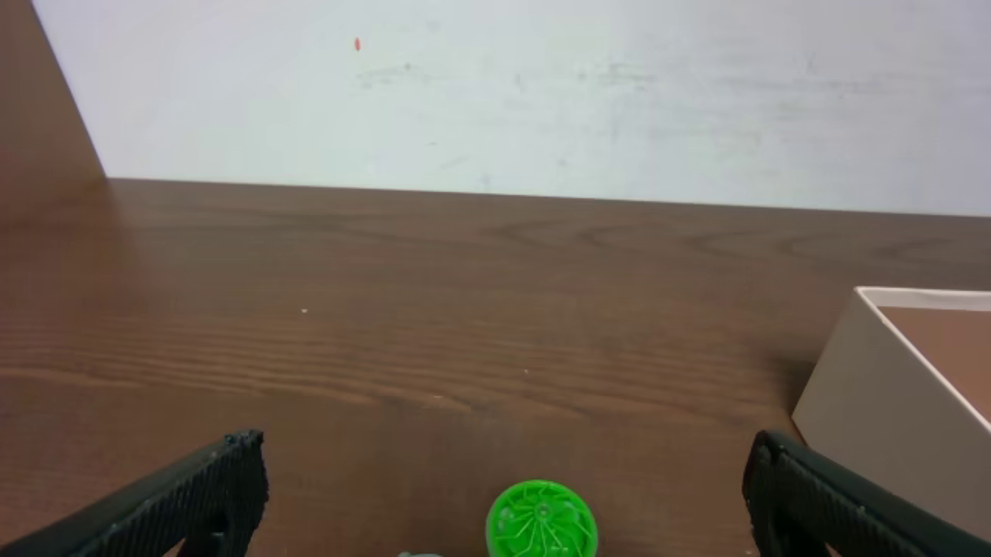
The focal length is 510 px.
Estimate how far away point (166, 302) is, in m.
0.41
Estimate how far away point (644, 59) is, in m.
0.51
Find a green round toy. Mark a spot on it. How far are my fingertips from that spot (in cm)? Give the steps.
Where the fingertips would meet: at (493, 457), depth ~ 9.5 cm
Green round toy: at (542, 523), depth ~ 22.8 cm
Ahead = object depth - fingertip depth = 22.8 - 9.5 = 13.3 cm
Right of the fingertips ~ 2.1 cm
Down from the fingertips ~ 7.8 cm
Straight-line distance = sqrt(ahead**2 + right**2 + down**2) = sqrt(13.3**2 + 2.1**2 + 7.8**2) = 15.6 cm
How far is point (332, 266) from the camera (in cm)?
46.7
